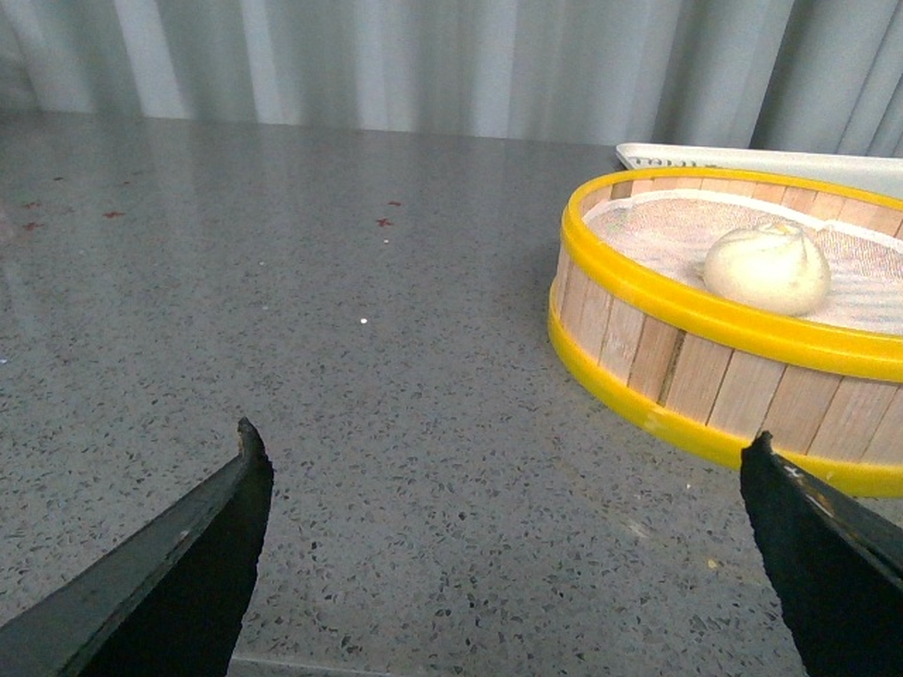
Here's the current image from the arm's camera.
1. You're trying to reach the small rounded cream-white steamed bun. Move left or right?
right
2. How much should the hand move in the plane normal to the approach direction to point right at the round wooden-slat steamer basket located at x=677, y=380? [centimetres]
right: 8 / down: 6
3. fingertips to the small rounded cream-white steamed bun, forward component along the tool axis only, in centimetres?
17
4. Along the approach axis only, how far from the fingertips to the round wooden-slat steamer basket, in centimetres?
11
